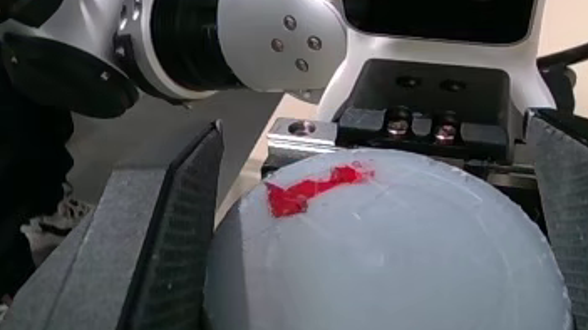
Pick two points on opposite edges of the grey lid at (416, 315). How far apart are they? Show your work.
True size: about 4.4 cm
Endpoints: (205, 315), (570, 315)
Size in pixels = 570 - 205 = 365 px
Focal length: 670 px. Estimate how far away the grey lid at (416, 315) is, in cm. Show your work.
Distance = focal length * true size / size in pixels = 670 * 4.4 / 365 = 8.1 cm
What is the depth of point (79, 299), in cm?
6.2
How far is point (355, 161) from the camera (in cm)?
9.8
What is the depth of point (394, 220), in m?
0.090
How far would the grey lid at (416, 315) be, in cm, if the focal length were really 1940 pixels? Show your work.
Distance = focal length * true size / size in pixels = 1940 * 4.4 / 365 = 23.4 cm
